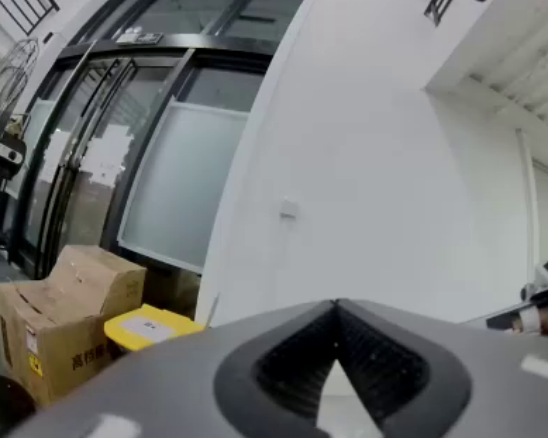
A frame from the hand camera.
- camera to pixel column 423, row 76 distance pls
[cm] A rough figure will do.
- about 122 cm
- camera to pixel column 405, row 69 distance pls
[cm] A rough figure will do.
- about 123 cm
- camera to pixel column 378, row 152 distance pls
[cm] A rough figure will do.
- about 116 cm
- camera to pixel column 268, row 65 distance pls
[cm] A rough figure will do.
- about 165 cm
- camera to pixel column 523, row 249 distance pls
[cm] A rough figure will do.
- about 99 cm
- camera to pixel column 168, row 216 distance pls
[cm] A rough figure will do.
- about 157 cm
